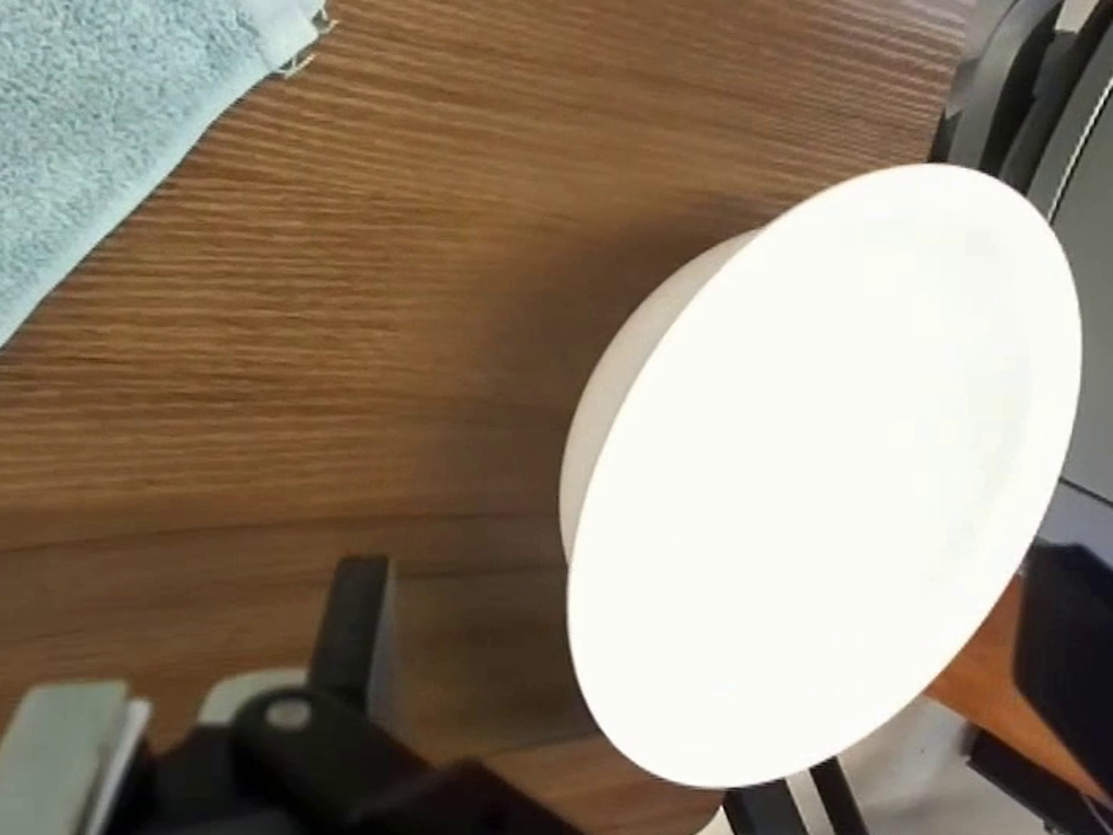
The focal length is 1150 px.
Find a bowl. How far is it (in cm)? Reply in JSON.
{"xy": [829, 481], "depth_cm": 41.7}
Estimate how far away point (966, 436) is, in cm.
40.3
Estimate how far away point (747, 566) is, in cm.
41.0
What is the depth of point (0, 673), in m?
0.316
